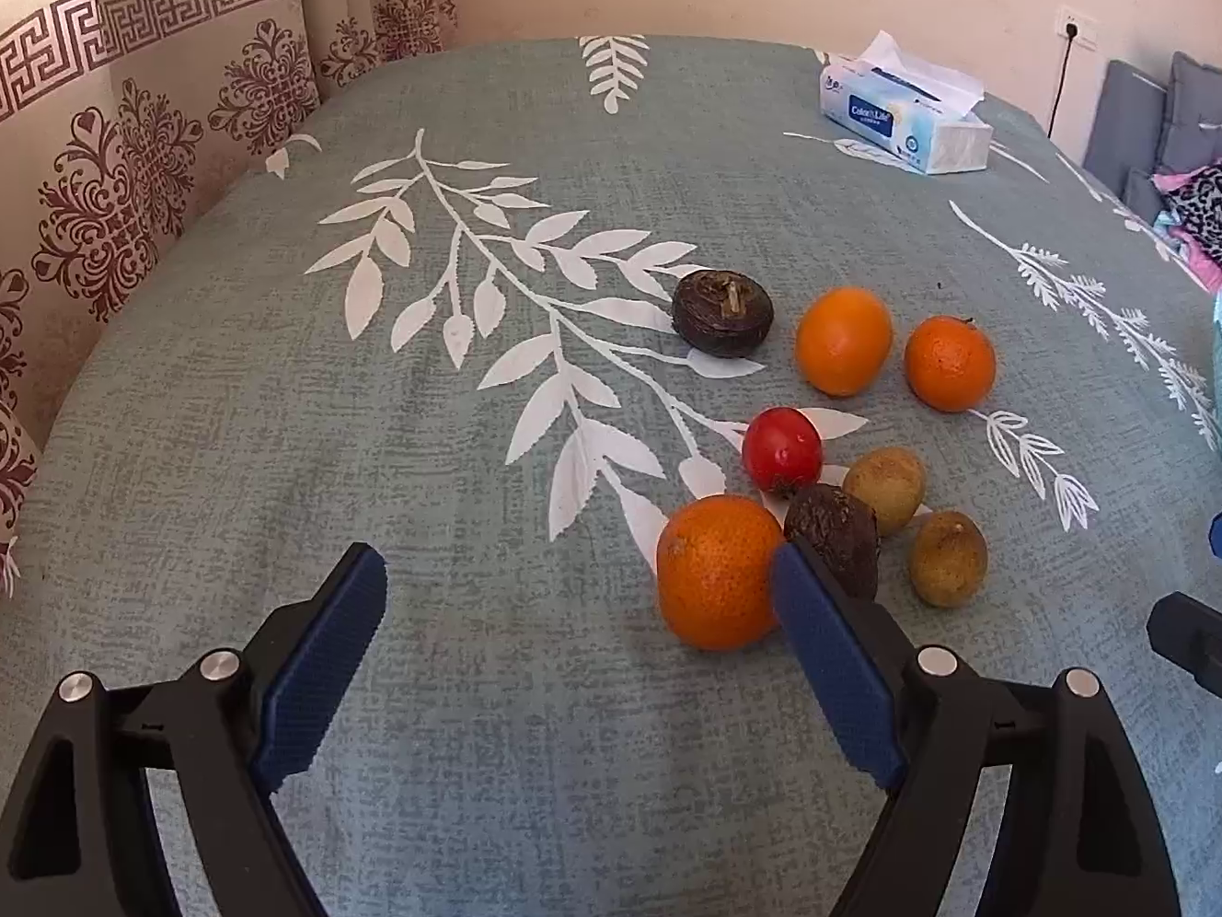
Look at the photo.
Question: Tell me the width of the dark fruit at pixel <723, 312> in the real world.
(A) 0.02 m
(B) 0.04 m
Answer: (B) 0.04 m

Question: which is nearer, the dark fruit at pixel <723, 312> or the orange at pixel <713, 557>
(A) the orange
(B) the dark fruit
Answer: (A) the orange

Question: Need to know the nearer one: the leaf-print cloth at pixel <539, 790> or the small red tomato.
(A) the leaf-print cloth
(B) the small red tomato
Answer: (A) the leaf-print cloth

